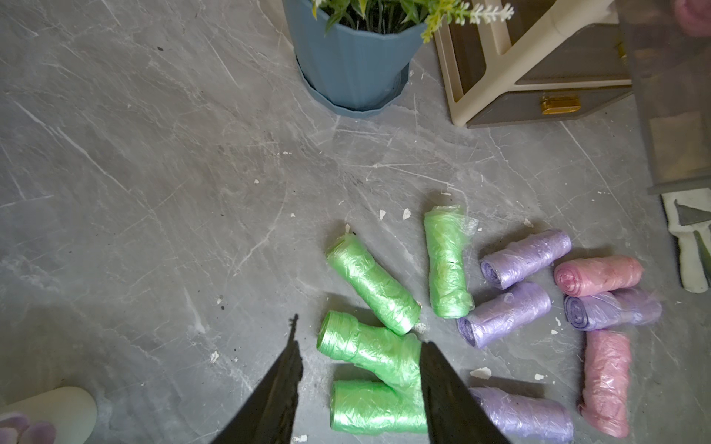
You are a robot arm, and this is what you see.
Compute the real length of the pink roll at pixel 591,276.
Roughly 0.108m.
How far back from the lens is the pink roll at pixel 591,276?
Roughly 0.287m.
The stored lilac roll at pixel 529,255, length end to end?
Roughly 0.104m.
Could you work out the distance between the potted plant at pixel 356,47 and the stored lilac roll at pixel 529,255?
Roughly 0.264m.
